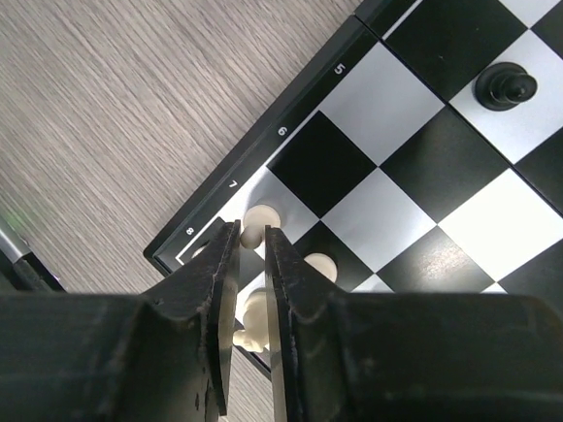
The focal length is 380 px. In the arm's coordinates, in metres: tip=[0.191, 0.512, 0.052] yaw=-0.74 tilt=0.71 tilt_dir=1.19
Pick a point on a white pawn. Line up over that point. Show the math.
White pawn: pixel (261, 215)
Where the gripper would land: (254, 230)
Offset right in the picture ≈ 0.002 m
Offset up in the picture ≈ 0.005 m
Picture right, in the arm's axes = (cos(yaw), sin(yaw)) = (cos(-0.74), sin(-0.74)) = (0.738, -0.674)
Picture up, in the arm's axes = (-sin(yaw), cos(yaw)) = (0.674, 0.738)
Move = offset right × picture right + offset up × picture up = 0.002 × (0.738, -0.674) + 0.005 × (0.674, 0.738) = (0.005, 0.002) m
New position = tip + move = (0.191, 0.512) + (0.005, 0.002) = (0.196, 0.514) m
Length of the move = √(0.005² + 0.002²) = 0.005 m
Lined up before the move (within 0.02 m)? 0.005 < 0.02, so yes
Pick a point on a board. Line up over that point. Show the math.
Board: pixel (427, 189)
Where the gripper would land: (254, 230)
Offset right in the picture ≈ 0.065 m
Offset up in the picture ≈ 0.020 m
Picture right, in the arm's axes = (cos(yaw), sin(yaw)) = (cos(-0.74), sin(-0.74)) = (0.738, -0.674)
Picture up, in the arm's axes = (-sin(yaw), cos(yaw)) = (0.674, 0.738)
Move = offset right × picture right + offset up × picture up = 0.065 × (0.738, -0.674) + 0.020 × (0.674, 0.738) = (0.061, -0.029) m
New position = tip + move = (0.191, 0.512) + (0.061, -0.029) = (0.252, 0.483) m
Length of the move = √(0.061² + (-0.029)²) = 0.068 m
Lined up before the move (within 0.02 m)? 0.068 ≥ 0.02, so no
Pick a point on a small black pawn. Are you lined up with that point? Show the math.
Small black pawn: pixel (505, 86)
Where the gripper would land: (254, 230)
Offset right in the picture ≈ 0.080 m
Offset up in the picture ≈ 0.056 m
Picture right, in the arm's axes = (cos(yaw), sin(yaw)) = (cos(-0.74), sin(-0.74)) = (0.738, -0.674)
Picture up, in the arm's axes = (-sin(yaw), cos(yaw)) = (0.674, 0.738)
Move = offset right × picture right + offset up × picture up = 0.080 × (0.738, -0.674) + 0.056 × (0.674, 0.738) = (0.097, -0.013) m
New position = tip + move = (0.191, 0.512) + (0.097, -0.013) = (0.288, 0.499) m
Length of the move = √(0.097² + (-0.013)²) = 0.098 m
Lined up (within 0.02 m)? 0.098 ≥ 0.02, so no
